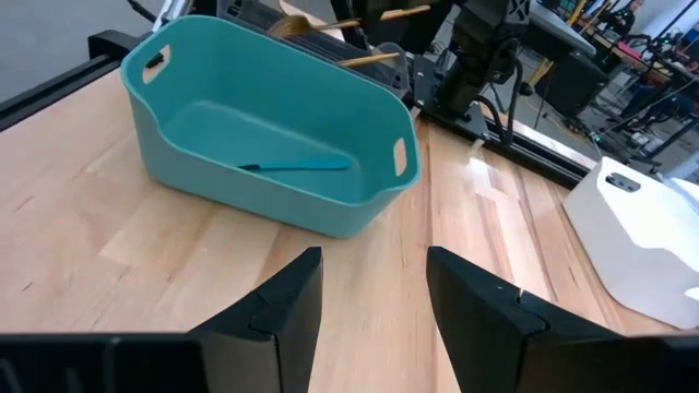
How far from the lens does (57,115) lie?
26.2 centimetres

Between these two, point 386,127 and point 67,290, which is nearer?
point 67,290

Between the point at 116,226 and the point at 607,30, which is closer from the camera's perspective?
the point at 116,226

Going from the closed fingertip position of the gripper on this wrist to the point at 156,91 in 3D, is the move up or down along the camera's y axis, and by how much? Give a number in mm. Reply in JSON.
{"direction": "up", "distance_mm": 98}

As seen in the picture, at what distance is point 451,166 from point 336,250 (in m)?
0.240

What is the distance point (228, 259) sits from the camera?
238 millimetres

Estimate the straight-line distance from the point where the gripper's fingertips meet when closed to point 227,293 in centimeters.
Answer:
14.7

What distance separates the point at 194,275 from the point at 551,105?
14.646 feet

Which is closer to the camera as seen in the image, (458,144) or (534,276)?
(534,276)

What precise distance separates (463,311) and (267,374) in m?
0.050

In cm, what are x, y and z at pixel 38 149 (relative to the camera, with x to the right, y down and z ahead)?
(-20.9, -3.4, 23.7)

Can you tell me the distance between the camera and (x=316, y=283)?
0.283ft

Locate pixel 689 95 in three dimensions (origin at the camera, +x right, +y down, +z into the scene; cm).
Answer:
(331.2, -99.5, 337.7)

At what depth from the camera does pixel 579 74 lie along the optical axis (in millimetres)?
3622

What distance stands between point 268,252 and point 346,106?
6.84 inches

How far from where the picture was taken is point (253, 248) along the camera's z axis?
0.253 metres

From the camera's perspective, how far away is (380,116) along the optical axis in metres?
0.351

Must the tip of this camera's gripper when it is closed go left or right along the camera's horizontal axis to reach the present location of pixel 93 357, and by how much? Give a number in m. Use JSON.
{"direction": "left", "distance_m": 0.035}

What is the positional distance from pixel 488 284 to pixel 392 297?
0.203 metres

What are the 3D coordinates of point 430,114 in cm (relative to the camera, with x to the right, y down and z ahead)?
(11.9, -12.0, 49.9)

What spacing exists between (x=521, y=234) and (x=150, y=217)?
0.382 metres

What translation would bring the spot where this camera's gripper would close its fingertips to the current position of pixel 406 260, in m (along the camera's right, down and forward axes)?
(0.042, 0.035, 0.197)

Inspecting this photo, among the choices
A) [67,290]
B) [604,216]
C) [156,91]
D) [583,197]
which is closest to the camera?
[67,290]

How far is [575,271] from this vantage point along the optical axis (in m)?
0.407

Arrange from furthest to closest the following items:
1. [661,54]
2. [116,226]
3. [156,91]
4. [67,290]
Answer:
[661,54] > [156,91] > [116,226] > [67,290]

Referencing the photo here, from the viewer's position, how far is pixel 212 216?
0.257 m

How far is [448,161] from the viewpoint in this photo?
461 millimetres
